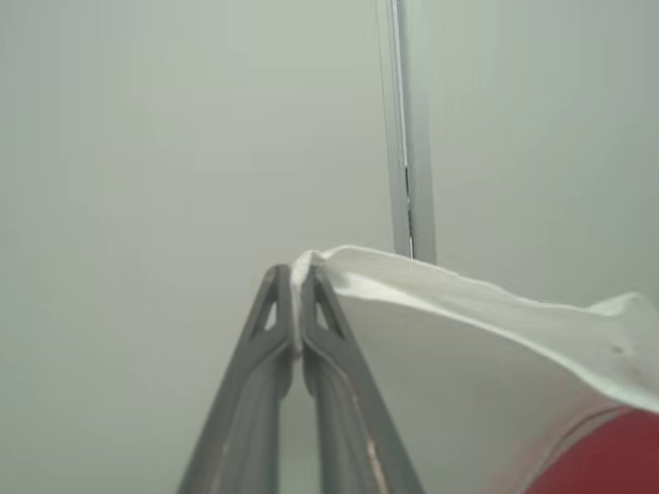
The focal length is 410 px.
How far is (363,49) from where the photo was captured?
647 mm

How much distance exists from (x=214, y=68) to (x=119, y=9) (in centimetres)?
16.1

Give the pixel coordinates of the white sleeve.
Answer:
(474, 338)

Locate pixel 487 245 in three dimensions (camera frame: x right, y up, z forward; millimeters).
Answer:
(270, 3, 715)

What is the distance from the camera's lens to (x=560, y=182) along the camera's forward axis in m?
0.734

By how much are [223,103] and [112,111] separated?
0.535ft

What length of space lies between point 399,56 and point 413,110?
0.088 meters

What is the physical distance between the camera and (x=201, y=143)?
603 millimetres

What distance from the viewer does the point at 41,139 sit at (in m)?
0.553

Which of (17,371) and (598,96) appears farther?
(598,96)

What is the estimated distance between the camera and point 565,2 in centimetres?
71.5

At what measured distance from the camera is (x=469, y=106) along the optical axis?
69.4 centimetres

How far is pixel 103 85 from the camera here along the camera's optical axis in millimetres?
569

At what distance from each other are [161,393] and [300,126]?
1.533ft

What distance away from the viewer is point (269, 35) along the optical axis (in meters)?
0.616

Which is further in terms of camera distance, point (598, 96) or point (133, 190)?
point (598, 96)

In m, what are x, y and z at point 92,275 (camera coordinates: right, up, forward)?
(-0.353, -0.043, 0.578)
